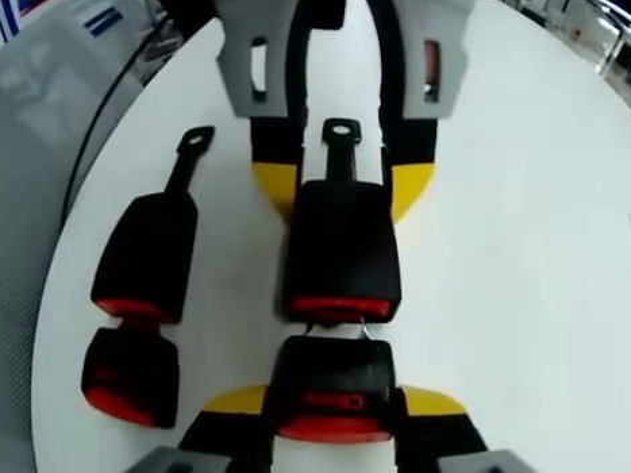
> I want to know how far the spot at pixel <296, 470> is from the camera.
10.1 centimeters.
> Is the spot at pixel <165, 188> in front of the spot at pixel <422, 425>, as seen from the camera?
Nope.
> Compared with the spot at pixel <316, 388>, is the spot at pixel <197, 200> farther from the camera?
Yep.
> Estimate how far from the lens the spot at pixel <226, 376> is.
12.5 centimeters.
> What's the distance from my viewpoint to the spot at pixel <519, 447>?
9.4 centimeters.
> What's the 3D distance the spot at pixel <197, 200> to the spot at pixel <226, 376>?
11.3 centimeters.
